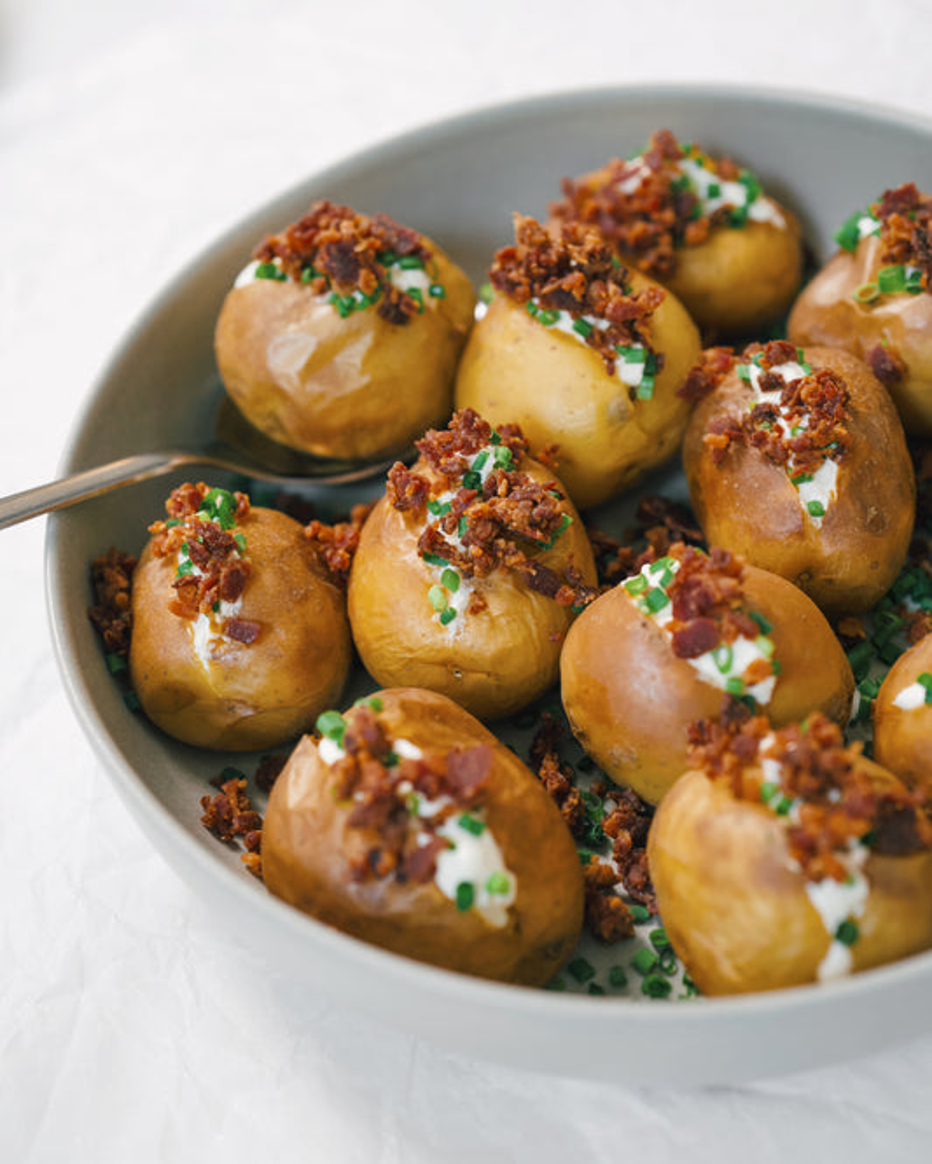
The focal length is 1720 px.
(1) Set the gripper width for the baked potato @ (427, 841): how wide is it?
Solution: 1.7 inches
(2) What's the z-distance of the baked potato @ (427, 841) from the camera?
Solution: 11.9 inches
